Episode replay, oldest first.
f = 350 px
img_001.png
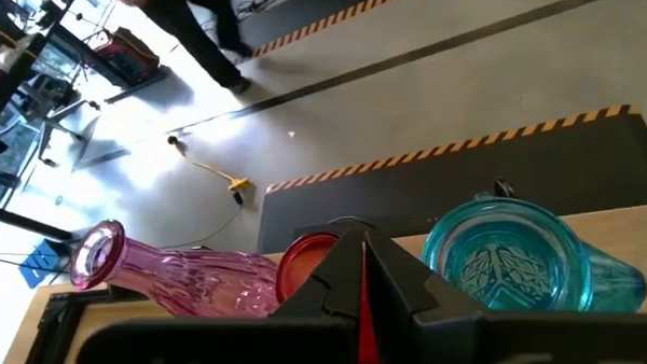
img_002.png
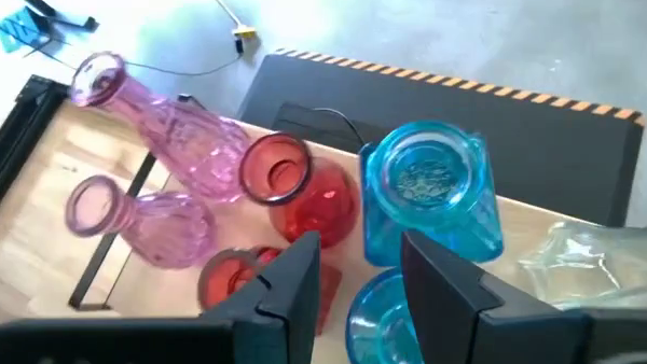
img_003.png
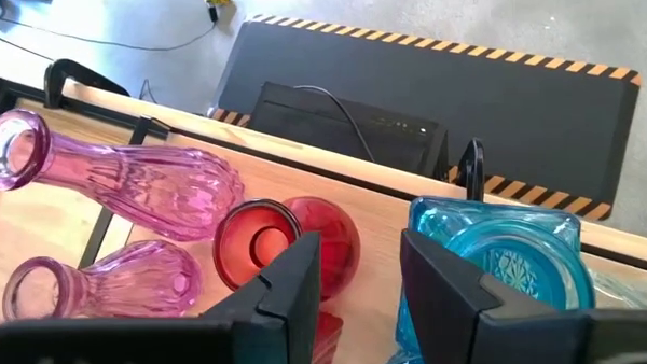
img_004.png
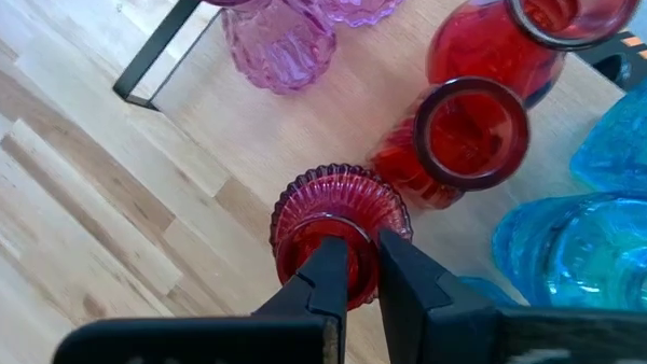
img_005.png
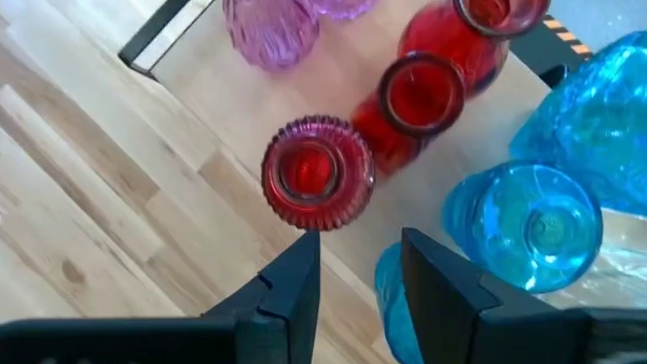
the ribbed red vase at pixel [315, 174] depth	0.14 m
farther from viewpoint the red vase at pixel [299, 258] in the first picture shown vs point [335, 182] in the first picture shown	point [335, 182] in the first picture shown
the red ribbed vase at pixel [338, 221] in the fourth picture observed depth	0.10 m
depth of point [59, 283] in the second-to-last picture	0.42 m
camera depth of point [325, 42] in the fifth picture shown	0.26 m
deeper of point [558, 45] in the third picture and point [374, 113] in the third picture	point [558, 45] in the third picture
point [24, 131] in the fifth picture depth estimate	0.43 m
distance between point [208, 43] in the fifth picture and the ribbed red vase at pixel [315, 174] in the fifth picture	0.18 m
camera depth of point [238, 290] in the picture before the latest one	0.39 m
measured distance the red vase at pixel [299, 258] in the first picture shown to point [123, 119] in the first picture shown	3.23 m
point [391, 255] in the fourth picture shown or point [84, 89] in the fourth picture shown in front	point [391, 255] in the fourth picture shown
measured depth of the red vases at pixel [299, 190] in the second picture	0.18 m
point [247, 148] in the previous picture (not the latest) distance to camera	0.24 m
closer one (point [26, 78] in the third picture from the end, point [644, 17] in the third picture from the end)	point [26, 78] in the third picture from the end
